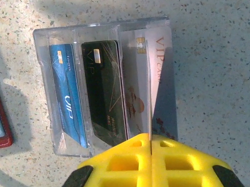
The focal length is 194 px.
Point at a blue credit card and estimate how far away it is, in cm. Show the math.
Position in the image: (66, 85)
Opposite edges: (60, 44), (74, 139)
Size in pixels = sqrt((74 - 60)^2 + (139 - 44)^2) = 96 px
True size: about 8.4 cm
Depth = focal length * true size / size in pixels = 194 * 8.4 / 96 = 17.0 cm
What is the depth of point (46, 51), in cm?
18.2
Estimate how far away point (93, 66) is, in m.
0.157
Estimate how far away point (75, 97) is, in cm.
15.3
